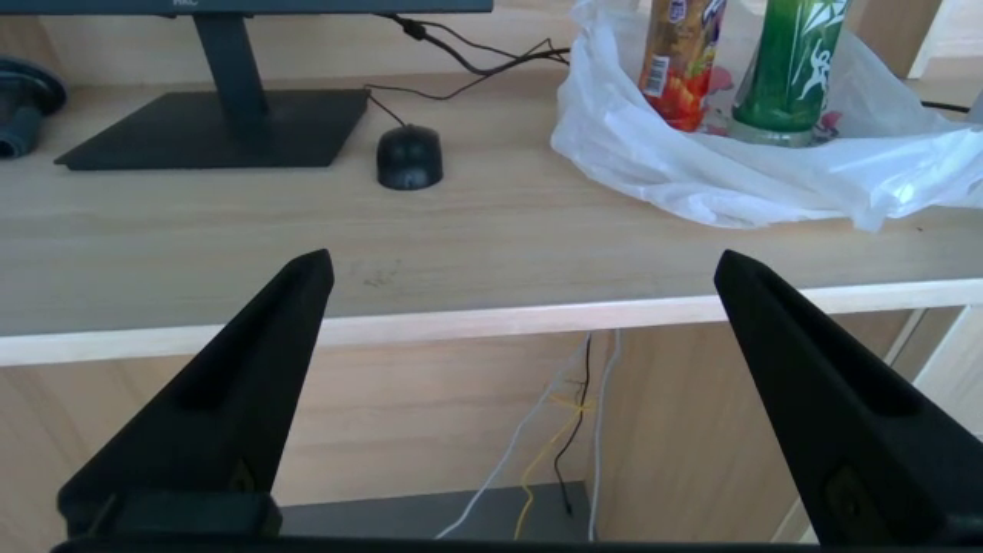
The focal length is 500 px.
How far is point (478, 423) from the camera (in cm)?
99.7
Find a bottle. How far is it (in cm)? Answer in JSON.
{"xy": [779, 102], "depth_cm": 40.6}
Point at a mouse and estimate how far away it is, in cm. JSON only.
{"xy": [407, 154], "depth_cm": 36.9}
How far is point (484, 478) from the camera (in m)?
1.106
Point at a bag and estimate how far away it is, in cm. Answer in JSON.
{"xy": [896, 166], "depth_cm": 23.9}
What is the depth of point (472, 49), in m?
0.644
